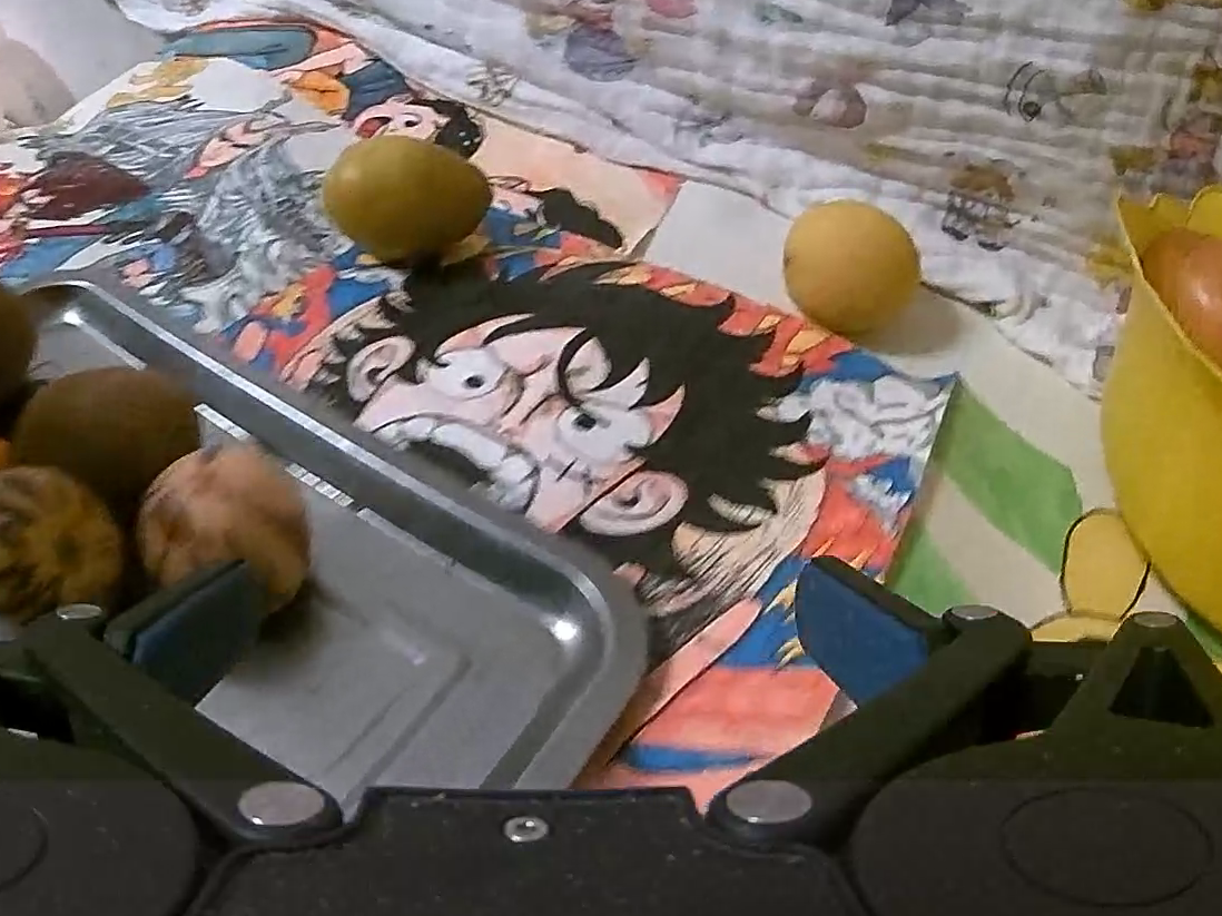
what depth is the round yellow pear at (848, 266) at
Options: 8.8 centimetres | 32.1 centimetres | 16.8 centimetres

32.1 centimetres

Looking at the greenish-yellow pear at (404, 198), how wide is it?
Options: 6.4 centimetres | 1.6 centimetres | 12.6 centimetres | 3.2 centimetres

6.4 centimetres

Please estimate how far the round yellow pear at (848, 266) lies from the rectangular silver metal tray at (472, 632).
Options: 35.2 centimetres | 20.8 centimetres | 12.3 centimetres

20.8 centimetres

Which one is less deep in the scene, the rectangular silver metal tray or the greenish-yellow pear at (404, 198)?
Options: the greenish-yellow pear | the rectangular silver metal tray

the rectangular silver metal tray

